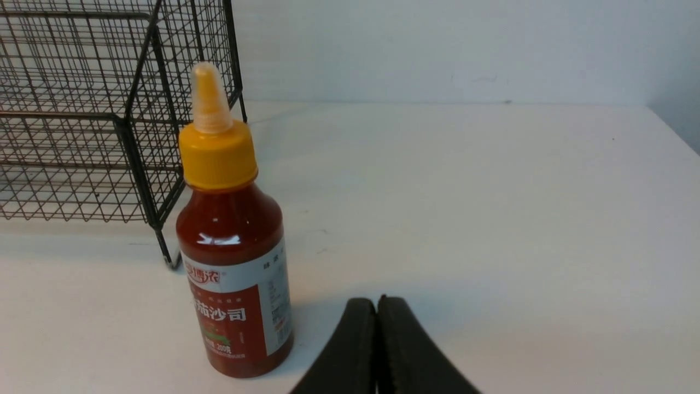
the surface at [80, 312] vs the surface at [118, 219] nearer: surface at [80, 312]
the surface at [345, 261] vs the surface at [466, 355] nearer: surface at [466, 355]
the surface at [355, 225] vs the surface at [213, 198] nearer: surface at [213, 198]
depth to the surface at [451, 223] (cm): 41.6
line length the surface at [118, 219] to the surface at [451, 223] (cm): 27.9
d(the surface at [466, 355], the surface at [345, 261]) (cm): 11.4
